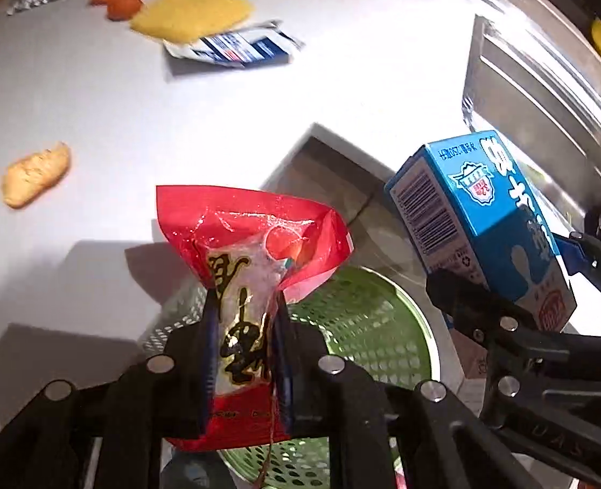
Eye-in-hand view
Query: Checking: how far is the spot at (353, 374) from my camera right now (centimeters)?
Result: 7.6 cm
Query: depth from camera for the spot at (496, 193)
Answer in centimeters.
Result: 12.5 cm
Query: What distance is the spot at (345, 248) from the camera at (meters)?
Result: 0.130 m
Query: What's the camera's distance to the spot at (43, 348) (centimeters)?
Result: 13.7 cm
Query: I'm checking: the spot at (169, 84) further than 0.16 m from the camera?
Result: yes
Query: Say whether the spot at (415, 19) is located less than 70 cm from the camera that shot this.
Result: yes
